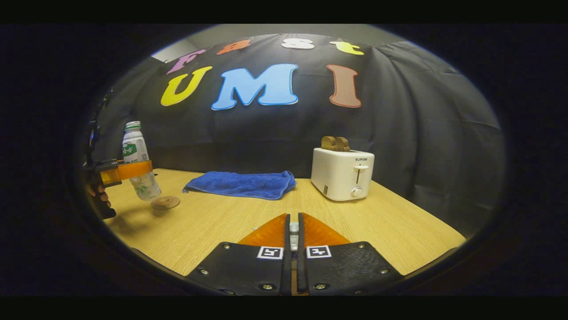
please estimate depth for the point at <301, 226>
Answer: 11.0 centimetres
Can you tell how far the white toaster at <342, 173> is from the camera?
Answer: 30.4 centimetres
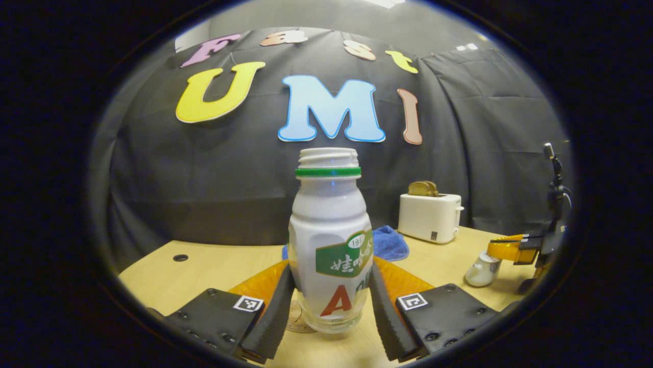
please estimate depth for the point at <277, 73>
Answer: 42.7 centimetres
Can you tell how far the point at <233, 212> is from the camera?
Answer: 43.7 centimetres
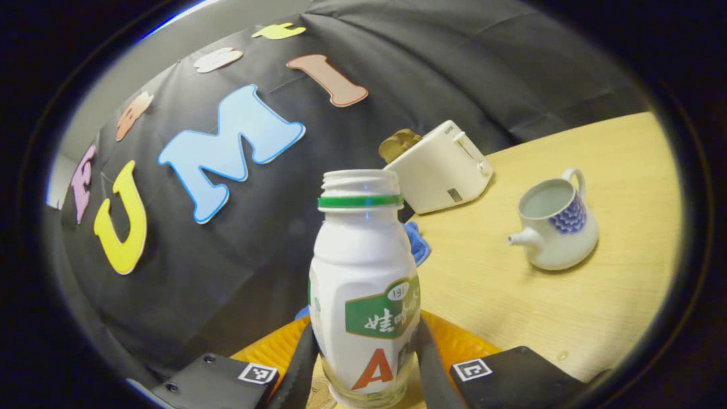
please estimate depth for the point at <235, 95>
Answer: 45.2 centimetres
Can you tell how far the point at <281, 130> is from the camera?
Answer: 48.5 centimetres
